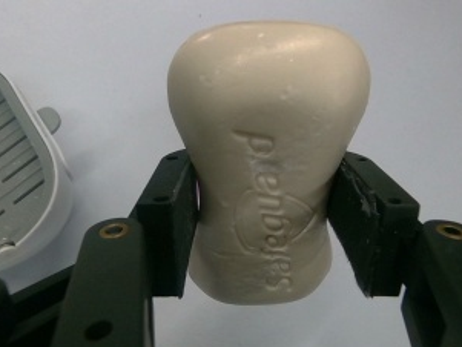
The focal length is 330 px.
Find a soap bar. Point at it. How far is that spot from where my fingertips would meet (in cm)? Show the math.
Where the fingertips would meet: pixel (257, 169), depth ≈ 10.8 cm
Soap bar: pixel (267, 79), depth ≈ 7.9 cm
Forward = object depth − fingertip depth = 7.9 − 10.8 = -2.9 cm
Right of the fingertips ≈ 0.1 cm
Down from the fingertips ≈ -2.0 cm
Total distance = √(forward² + right² + down²) = √((-2.9)² + 0.1² + (-2.0)²) = 3.5 cm
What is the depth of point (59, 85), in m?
0.26
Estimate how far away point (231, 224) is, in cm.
9.7
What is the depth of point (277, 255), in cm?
9.9
